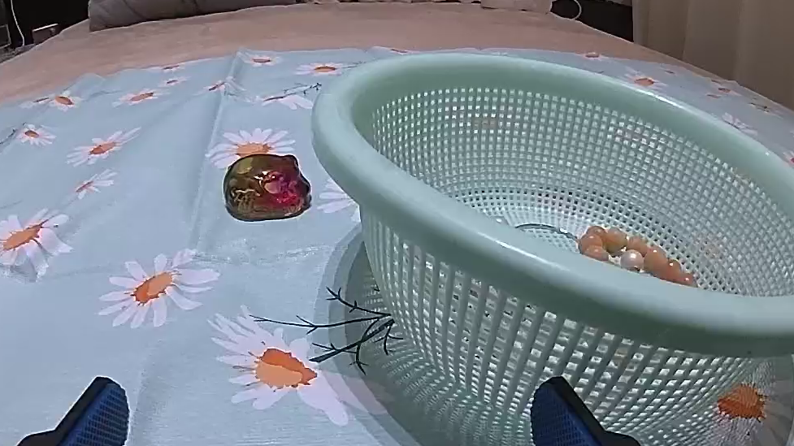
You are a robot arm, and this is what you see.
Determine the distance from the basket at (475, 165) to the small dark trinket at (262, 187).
about 10.9cm
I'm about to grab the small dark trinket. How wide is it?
about 4.4cm
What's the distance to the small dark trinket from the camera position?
about 25.2cm
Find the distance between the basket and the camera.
about 24.9cm
